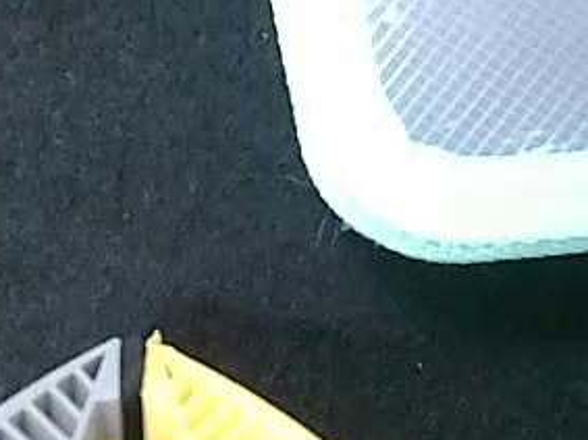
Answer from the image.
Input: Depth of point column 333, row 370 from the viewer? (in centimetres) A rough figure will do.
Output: Approx. 15 cm
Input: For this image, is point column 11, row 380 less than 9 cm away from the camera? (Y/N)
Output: N
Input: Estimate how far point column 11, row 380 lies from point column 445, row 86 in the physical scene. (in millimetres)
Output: Approx. 83 mm
